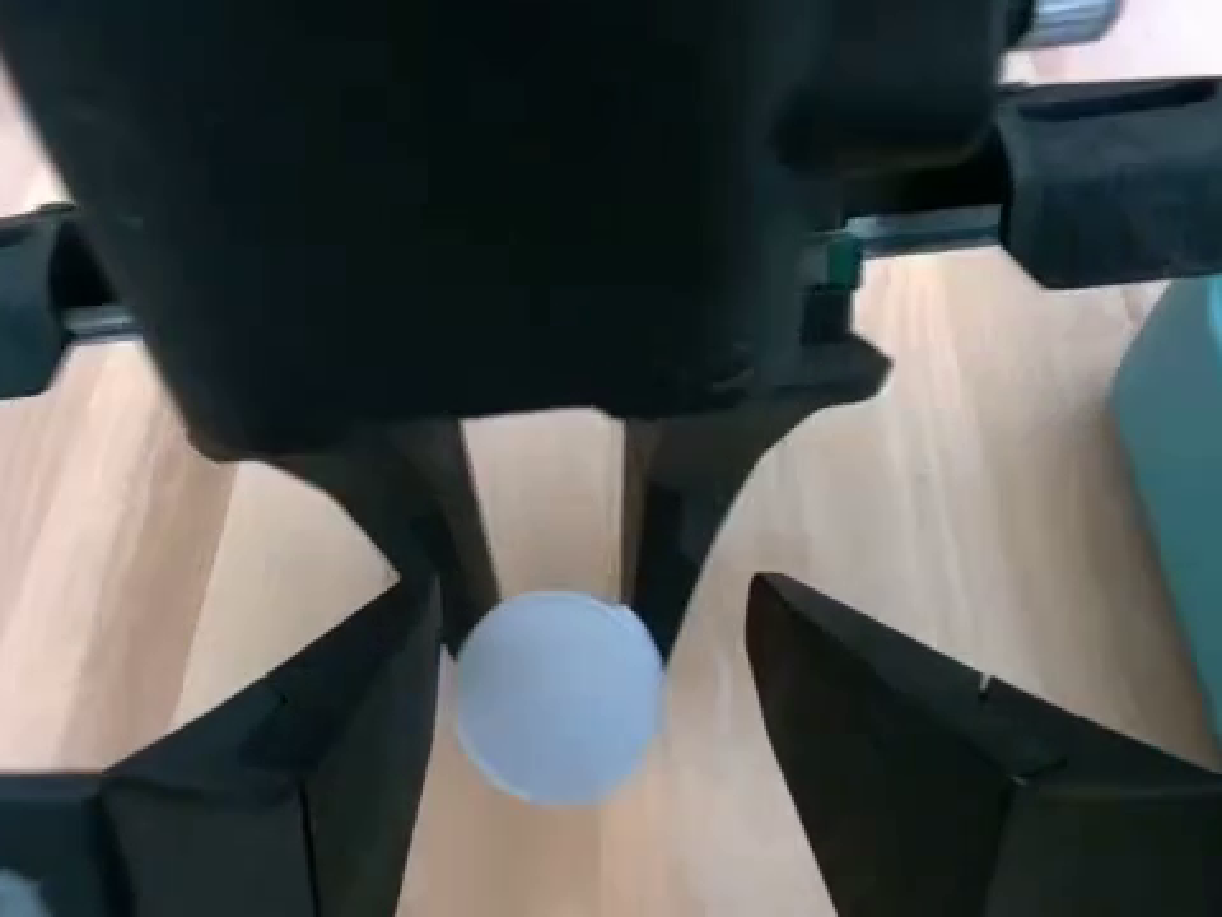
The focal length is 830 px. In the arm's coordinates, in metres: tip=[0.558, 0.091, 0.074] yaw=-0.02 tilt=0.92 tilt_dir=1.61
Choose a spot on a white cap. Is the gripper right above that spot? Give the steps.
White cap: at (556, 689)
Spot straight below the gripper: (592, 601)
Offset right in the image ≈ -0.005 m
Offset up in the image ≈ -0.012 m
Image right, in the arm's axes = (cos(yaw), sin(yaw)) = (cos(-0.02), sin(-0.02)) = (1.000, -0.020)
Image up, in the arm's axes = (-sin(yaw), cos(yaw)) = (0.020, 1.000)
Move = offset right × image right + offset up × image up = -0.005 × (1.000, -0.020) + (-0.012) × (0.020, 1.000) = (-0.005, -0.012) m
Goal = tip + move = (0.558, 0.091) + (-0.005, -0.012) = (0.553, 0.079) m
Length of the move = √((-0.005)² + (-0.012)²) = 0.013 m
Lined up (within 0.02 m)? 0.013 < 0.02, so yes
